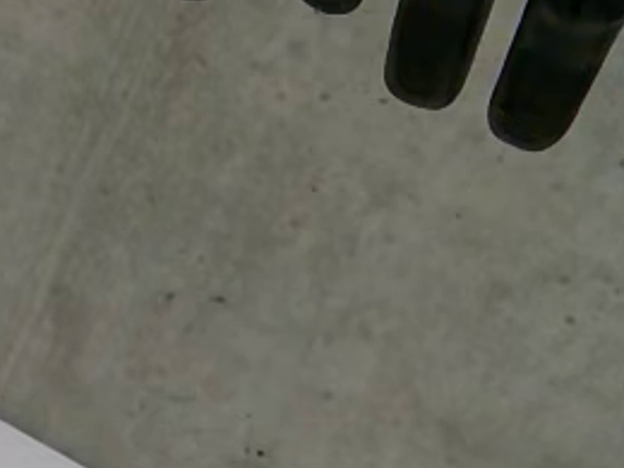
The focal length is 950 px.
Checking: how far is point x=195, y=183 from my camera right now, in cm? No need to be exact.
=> 70 cm
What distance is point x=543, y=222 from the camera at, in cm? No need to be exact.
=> 67 cm
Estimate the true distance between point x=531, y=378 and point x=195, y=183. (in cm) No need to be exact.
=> 27 cm
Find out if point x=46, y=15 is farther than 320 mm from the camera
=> yes
